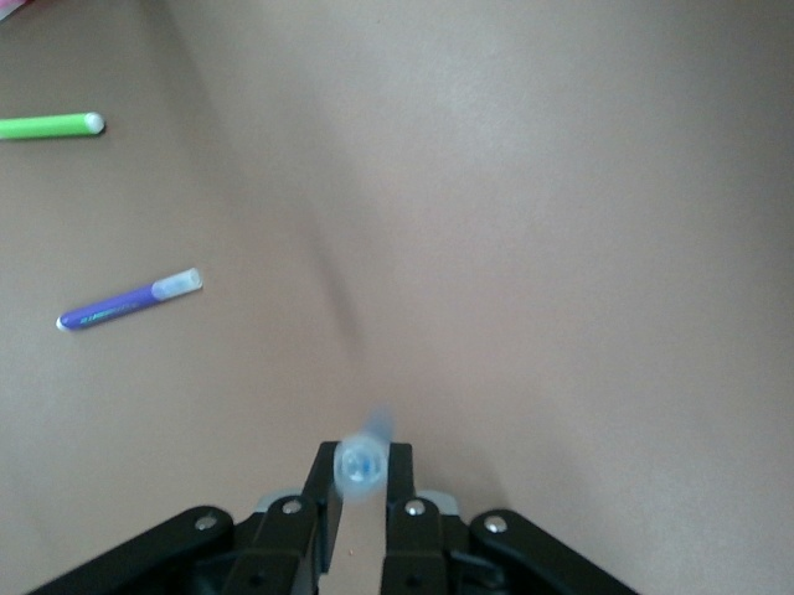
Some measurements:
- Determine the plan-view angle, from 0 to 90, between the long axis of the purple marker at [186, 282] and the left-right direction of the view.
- 17°
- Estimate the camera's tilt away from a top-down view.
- 12°
